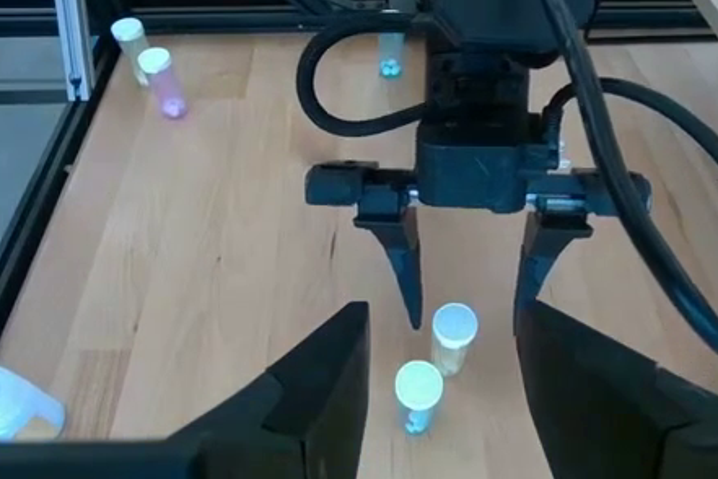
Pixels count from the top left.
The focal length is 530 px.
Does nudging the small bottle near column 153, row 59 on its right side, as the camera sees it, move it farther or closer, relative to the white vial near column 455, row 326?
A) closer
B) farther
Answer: B
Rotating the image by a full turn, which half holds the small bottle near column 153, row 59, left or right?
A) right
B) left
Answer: B
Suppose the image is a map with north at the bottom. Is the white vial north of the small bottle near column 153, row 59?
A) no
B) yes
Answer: B
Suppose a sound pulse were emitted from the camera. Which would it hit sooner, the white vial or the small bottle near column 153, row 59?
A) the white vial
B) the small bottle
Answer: A
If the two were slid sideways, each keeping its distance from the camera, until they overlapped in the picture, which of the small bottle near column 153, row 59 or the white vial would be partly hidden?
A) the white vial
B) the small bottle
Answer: B
